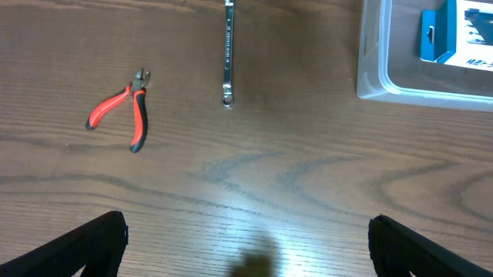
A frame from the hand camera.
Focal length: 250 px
Input: Would pulling the silver wrench near [228, 96] toward the pliers near [134, 91] mean dragging it to the left in the image?
Output: yes
Input: Of the two ends of the x-interval covering the silver wrench near [228, 96] and the pliers near [134, 91], which, right or left, is set by the silver wrench near [228, 96]?
Output: right
